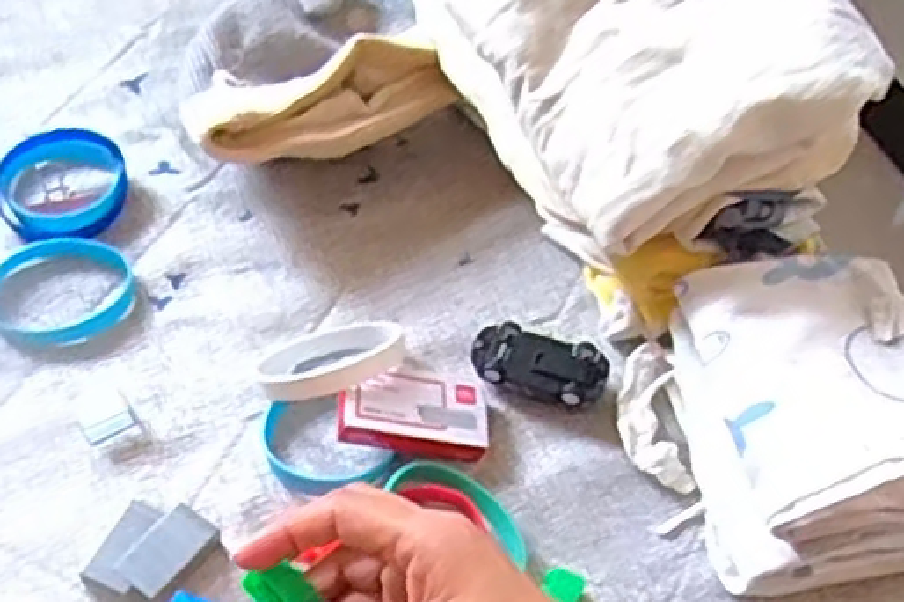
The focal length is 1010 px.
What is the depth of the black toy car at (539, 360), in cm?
49.2
